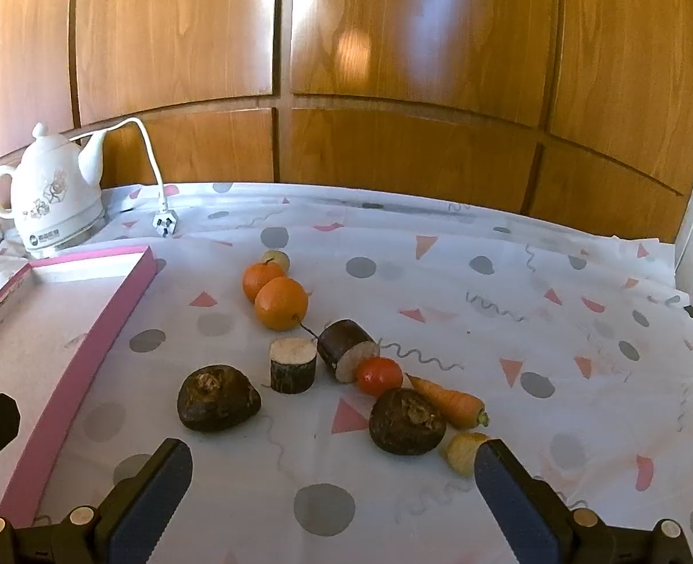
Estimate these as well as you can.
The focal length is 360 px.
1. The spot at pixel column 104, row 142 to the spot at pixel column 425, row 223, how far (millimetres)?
541 mm.
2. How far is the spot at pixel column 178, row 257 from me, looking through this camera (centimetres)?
34.6 cm.
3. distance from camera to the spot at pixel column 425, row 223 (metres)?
0.463 m.
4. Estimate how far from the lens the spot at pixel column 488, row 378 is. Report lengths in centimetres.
24.3 cm.
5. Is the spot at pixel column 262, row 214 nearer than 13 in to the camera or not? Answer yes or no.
No.
